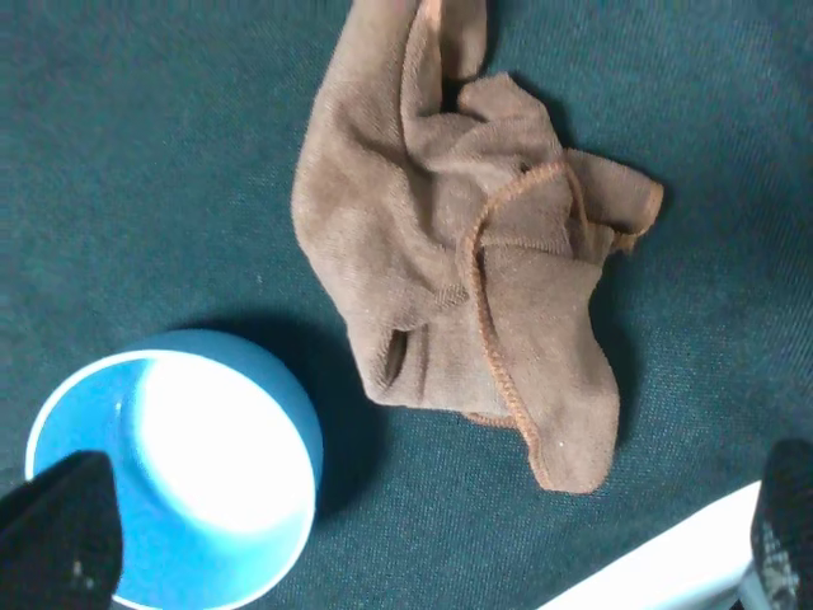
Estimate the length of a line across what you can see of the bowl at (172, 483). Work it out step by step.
Real size ≈ 11.3 cm
Edges: (109, 357), (275, 585)
Size in pixels = √((275 - 109)² + (585 - 357)²) = 282 px
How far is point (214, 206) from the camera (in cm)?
33.4
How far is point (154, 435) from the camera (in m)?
0.36
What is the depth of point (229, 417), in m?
0.35
